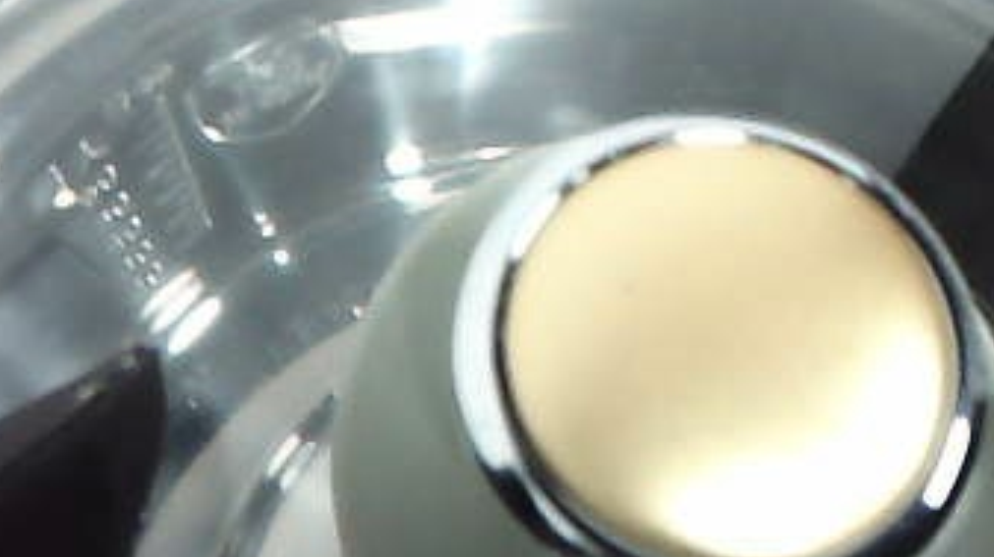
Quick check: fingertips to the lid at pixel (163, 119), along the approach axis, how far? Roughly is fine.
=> 8 centimetres
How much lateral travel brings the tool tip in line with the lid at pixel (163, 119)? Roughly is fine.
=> 7 centimetres left
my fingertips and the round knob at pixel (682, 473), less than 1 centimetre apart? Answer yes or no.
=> no
